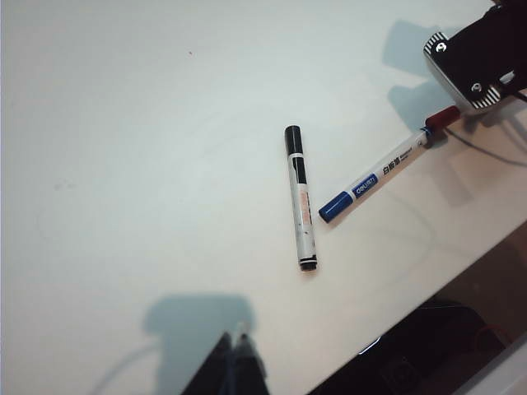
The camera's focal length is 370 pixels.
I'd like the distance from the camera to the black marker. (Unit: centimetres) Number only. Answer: 35.2
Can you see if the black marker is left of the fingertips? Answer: no
